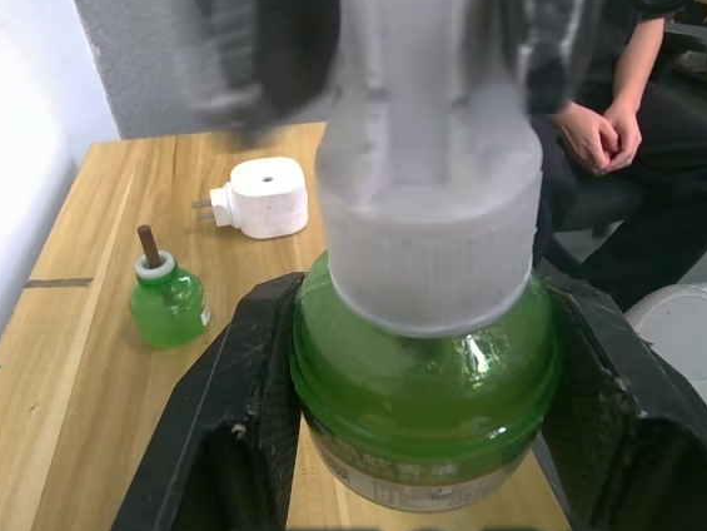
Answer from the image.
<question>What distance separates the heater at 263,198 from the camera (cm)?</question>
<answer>Approximately 36.5 cm.</answer>
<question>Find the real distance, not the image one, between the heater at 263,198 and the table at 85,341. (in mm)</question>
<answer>My estimate is 148 mm.</answer>
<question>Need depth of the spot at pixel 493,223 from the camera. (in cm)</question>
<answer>It's about 6.1 cm away.</answer>
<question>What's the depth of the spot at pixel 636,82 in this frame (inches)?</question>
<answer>It's roughly 32.7 in from the lens.</answer>
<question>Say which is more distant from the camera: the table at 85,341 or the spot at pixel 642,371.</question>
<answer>I'd go with the table at 85,341.</answer>
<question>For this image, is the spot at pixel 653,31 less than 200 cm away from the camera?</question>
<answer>yes</answer>
